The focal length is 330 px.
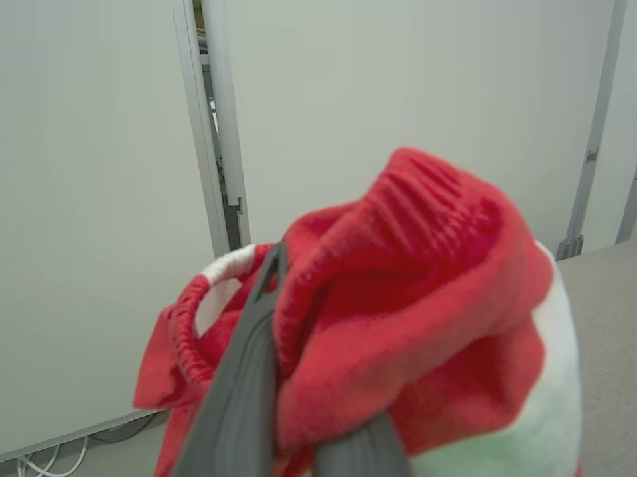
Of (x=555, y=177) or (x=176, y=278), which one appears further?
(x=555, y=177)

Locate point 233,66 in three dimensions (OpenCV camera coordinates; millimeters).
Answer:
(-141, -285, 520)

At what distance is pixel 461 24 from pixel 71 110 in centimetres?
72.9

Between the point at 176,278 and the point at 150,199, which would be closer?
the point at 150,199

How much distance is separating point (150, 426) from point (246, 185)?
1.961 ft

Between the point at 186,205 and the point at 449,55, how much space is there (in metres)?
0.606

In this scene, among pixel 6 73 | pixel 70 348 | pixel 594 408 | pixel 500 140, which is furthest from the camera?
pixel 500 140

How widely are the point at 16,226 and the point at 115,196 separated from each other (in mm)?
151

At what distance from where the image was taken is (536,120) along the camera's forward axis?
841mm

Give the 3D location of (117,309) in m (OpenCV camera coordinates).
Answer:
(-0.369, 0.132, 0.569)

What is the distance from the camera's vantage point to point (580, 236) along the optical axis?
1086mm

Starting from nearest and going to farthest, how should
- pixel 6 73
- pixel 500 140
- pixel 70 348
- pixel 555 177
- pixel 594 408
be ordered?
pixel 594 408, pixel 6 73, pixel 70 348, pixel 500 140, pixel 555 177

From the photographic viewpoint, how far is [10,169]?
1.424 feet

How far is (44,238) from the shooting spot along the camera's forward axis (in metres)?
0.481

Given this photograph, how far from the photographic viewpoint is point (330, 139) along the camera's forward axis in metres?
0.631

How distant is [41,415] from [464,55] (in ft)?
3.655

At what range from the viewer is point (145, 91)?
1.576 ft

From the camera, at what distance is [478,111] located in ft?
2.475

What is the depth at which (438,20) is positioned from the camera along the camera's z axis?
0.633 metres

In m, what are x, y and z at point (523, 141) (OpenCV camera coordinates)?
(0.527, -0.250, 0.850)

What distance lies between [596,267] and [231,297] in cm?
70.6

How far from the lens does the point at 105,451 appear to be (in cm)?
65.1

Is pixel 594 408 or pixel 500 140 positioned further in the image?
pixel 500 140
